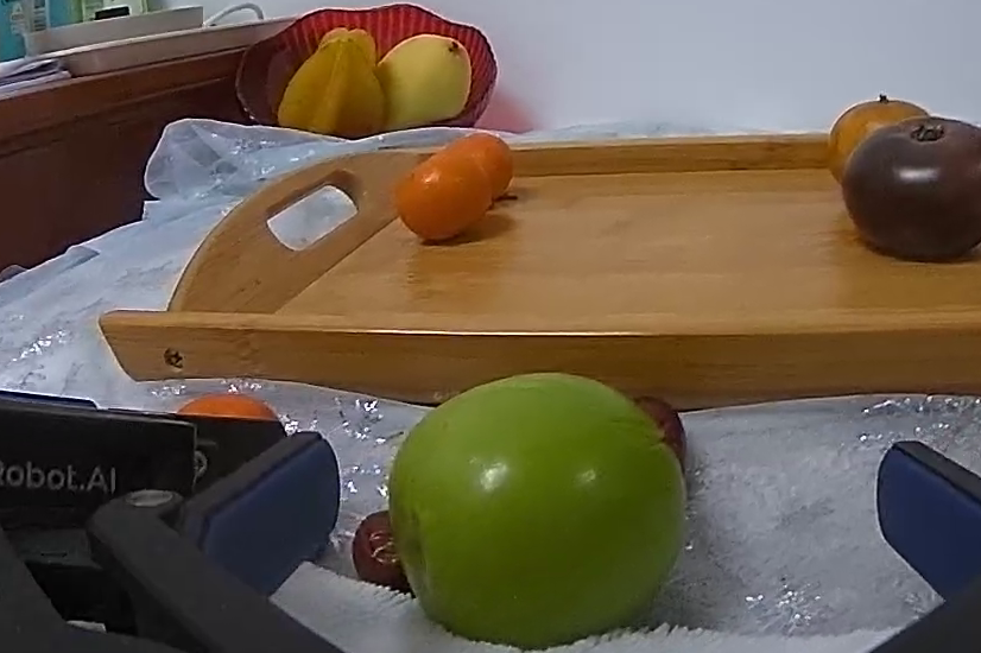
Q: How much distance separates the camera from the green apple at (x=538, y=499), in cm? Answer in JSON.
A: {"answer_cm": 15.0}
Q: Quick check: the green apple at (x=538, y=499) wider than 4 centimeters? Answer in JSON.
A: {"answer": true}
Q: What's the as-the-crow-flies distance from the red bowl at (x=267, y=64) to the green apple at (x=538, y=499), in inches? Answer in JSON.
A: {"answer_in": 25.7}
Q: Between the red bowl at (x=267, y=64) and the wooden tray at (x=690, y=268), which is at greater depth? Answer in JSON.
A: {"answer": "red bowl"}
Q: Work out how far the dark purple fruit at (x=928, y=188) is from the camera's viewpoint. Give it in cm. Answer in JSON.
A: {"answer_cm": 30.3}
